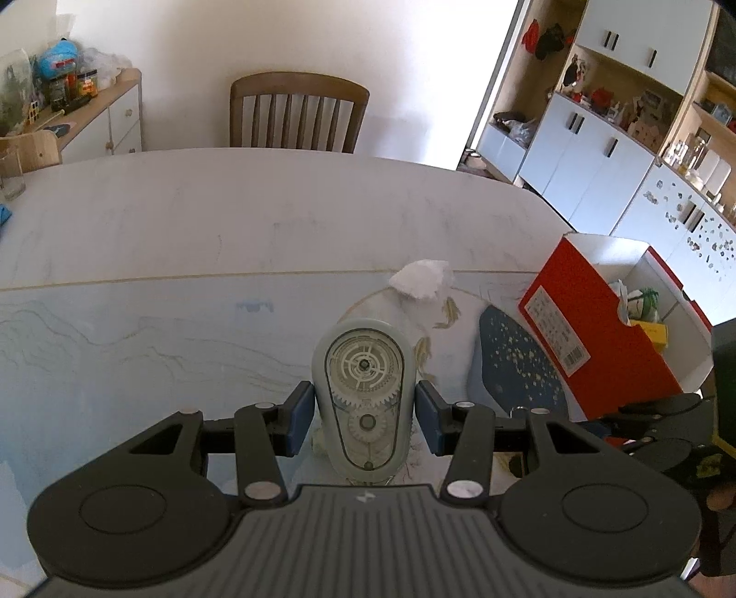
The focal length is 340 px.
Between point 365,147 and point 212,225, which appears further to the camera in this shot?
point 365,147

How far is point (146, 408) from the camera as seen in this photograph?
8.32 inches

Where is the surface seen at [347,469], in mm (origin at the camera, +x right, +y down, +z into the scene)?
(-7, 74, 144)

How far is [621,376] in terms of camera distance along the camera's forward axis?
255mm

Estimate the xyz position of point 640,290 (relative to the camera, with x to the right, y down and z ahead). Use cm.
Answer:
(41.5, -2.5, 39.5)

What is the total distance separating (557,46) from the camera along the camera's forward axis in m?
1.974

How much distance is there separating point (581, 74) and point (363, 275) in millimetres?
2822

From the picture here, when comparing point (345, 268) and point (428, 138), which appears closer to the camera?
point (345, 268)

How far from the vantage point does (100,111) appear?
0.543 m

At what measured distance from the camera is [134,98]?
74.6 centimetres

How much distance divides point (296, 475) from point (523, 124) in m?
3.044

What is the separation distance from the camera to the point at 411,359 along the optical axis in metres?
0.160

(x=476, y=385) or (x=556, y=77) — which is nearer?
(x=476, y=385)

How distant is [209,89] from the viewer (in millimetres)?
894

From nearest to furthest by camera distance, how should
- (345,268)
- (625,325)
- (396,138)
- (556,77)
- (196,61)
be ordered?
(625,325), (345,268), (196,61), (396,138), (556,77)

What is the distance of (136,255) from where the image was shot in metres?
0.306

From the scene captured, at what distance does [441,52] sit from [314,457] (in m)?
1.337

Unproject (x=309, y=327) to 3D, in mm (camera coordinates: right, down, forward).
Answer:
(-48, 18, 299)

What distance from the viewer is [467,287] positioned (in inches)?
15.25

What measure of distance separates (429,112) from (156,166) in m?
1.108

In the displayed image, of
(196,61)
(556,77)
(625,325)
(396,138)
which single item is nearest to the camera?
(625,325)

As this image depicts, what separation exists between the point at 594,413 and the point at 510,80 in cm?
318.0

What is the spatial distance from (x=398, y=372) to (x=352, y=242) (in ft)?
0.854
